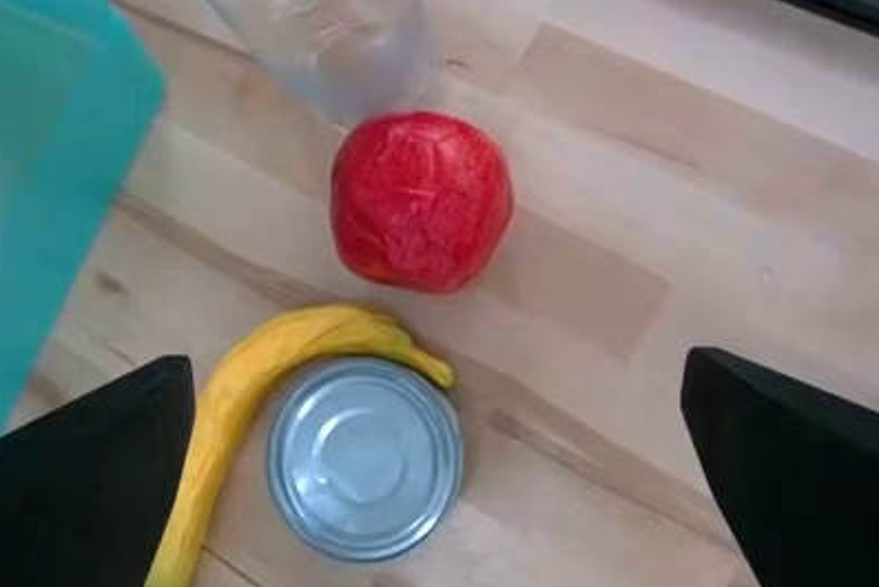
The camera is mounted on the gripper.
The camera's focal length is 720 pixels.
To drag the yellow banana toward the centre of the photo, which way should it be pulled, left or right? right
Starting from the middle of the photo, should the arm slide right or left to touch the yellow banana? left
Zoomed in at the bottom of this image and scrolling up, which of the yellow banana or the red apple comes into view first? the yellow banana
